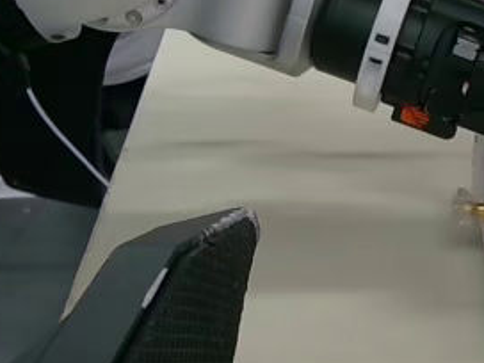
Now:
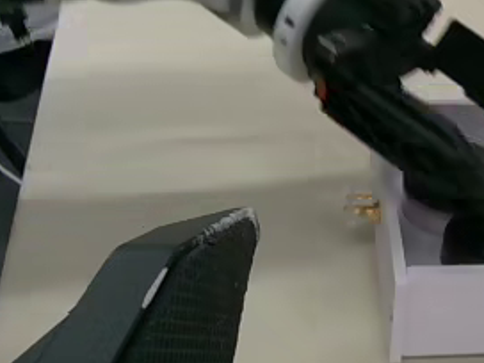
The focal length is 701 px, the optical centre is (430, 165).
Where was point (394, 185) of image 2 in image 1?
out of view
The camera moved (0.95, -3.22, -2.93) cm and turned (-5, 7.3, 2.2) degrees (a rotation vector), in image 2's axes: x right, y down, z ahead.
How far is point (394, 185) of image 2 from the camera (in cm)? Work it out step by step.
Match in image 1: out of view, so can't triangulate
Depth ≈ 33.6 cm
